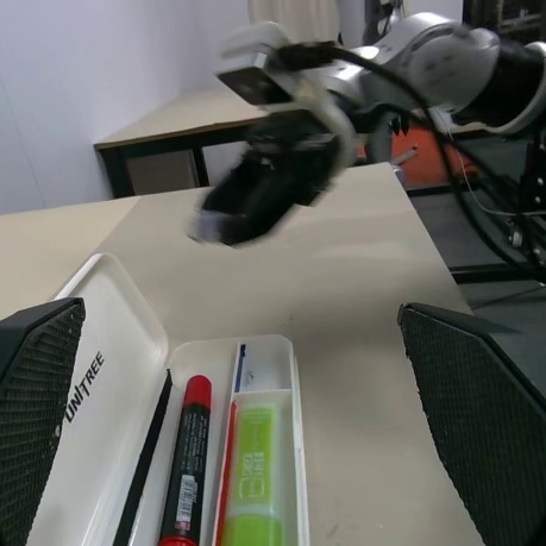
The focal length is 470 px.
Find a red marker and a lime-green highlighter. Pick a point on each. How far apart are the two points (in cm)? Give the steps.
Red marker: at (181, 522), depth ≈ 20.5 cm
Lime-green highlighter: at (252, 529), depth ≈ 19.7 cm
Gap in the image plane ≈ 3.1 cm
Depth gap = 20.5 - 19.7 = 0.8 cm
Total distance = √(gap in the image plane² + depth gap²) = √(3.1² + 0.8²) = 3.2 cm
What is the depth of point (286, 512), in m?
0.205
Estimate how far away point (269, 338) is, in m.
0.334
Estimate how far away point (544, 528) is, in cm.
6.1
